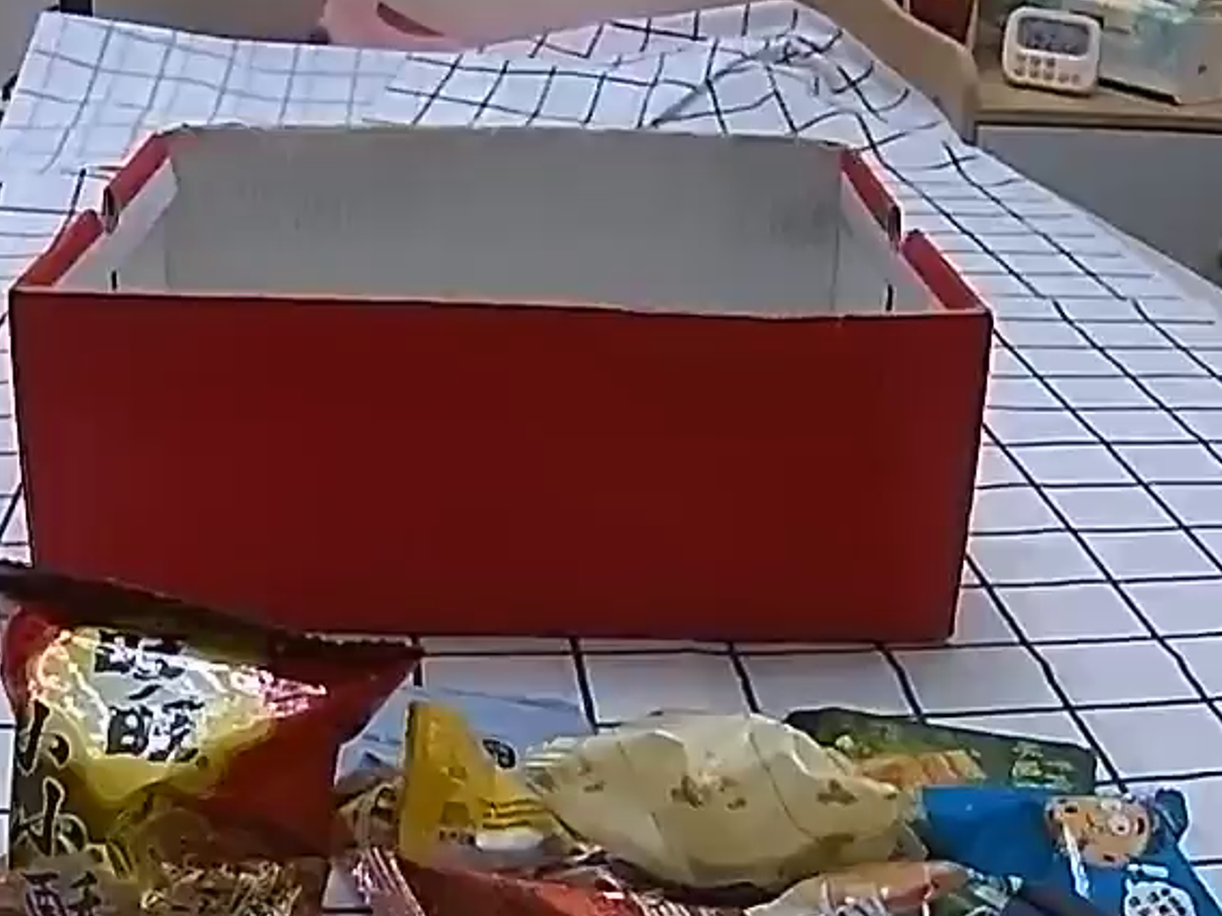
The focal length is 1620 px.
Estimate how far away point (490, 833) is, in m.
0.354
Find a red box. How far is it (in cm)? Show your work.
Position in the image: (322, 376)
Opposite edges: (14, 371), (984, 393)
Apparent size = √((984 - 14)² + (393 - 371)²) = 970 px
Real size ≈ 27.7 cm
Depth = focal length × real size / apparent size = 1620 × 27.7 / 970 = 46.3 cm
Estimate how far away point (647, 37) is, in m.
1.248
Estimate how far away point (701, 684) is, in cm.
46.4
